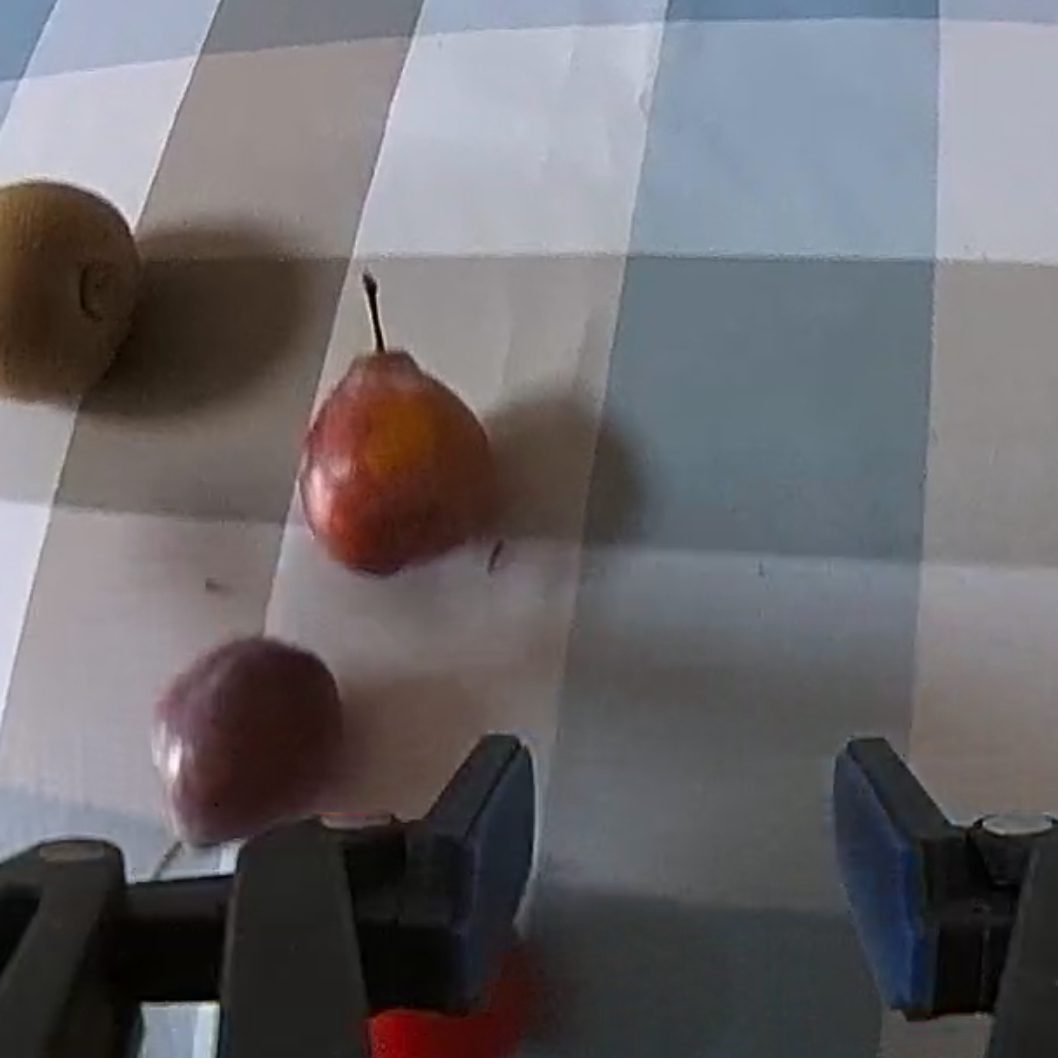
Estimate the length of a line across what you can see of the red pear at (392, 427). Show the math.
Physical span ≈ 3.4 cm
Edges: (299, 499), (446, 387)
Apparent span = √((446 - 299)² + (499 - 387)²) = 185 px
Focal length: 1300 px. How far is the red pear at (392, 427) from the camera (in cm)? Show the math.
Depth = focal length · physical span / apparent span = 1300 · 3.4 / 185 = 23.9 cm
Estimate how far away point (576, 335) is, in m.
0.27
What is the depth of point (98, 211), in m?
0.26
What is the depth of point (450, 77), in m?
0.30
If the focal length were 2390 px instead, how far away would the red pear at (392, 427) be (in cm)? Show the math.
Depth = focal length · physical span / apparent span = 2390 · 3.4 / 185 = 43.9 cm
